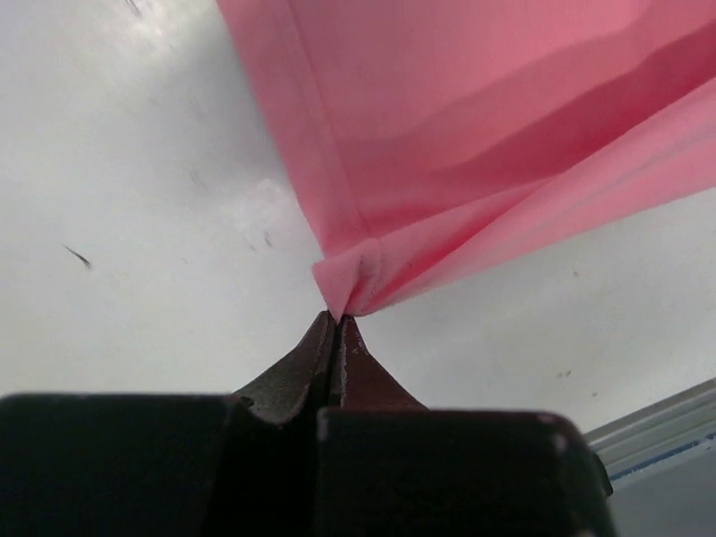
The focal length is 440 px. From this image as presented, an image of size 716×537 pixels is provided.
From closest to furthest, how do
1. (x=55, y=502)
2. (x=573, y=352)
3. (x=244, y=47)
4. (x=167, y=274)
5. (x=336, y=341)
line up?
(x=55, y=502) < (x=336, y=341) < (x=244, y=47) < (x=167, y=274) < (x=573, y=352)

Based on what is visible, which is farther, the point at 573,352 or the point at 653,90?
the point at 573,352

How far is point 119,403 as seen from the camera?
3.4 centimetres

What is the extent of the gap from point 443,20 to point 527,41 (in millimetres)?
34

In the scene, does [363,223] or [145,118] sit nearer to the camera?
[145,118]

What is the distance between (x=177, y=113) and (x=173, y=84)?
0.033 feet

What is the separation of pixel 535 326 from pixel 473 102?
0.14 meters

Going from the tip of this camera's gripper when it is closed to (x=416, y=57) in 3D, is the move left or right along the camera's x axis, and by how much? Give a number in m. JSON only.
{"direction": "right", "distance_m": 0.028}

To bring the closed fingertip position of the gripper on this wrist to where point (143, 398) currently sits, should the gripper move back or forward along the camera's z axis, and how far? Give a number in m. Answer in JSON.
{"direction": "back", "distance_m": 0.115}

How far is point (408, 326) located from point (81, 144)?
17.1 centimetres

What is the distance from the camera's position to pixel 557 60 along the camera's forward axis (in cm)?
16.8

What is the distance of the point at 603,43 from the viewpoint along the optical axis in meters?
0.17

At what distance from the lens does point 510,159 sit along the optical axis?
0.19 m

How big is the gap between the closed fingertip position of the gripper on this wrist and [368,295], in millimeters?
20

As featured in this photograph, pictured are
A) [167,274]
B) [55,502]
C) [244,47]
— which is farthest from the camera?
[167,274]

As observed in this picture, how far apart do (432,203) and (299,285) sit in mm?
74

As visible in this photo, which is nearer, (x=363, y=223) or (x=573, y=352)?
(x=363, y=223)

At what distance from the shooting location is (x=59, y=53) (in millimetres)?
143

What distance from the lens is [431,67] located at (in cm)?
16.2

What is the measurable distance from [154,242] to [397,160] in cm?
10.9

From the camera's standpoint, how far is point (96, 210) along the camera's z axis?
0.574ft

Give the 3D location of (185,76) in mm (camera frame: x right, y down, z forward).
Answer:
(-60, -68, 152)

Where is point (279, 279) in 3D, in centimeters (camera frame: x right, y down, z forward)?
(-3.7, 0.4, 20.8)

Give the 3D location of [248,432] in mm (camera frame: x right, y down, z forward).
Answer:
(-10, 15, 42)

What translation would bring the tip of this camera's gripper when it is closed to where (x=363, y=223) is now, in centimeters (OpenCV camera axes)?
(0.9, -3.8, 4.0)

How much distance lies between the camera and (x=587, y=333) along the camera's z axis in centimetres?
26.6

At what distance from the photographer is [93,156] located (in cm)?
16.3
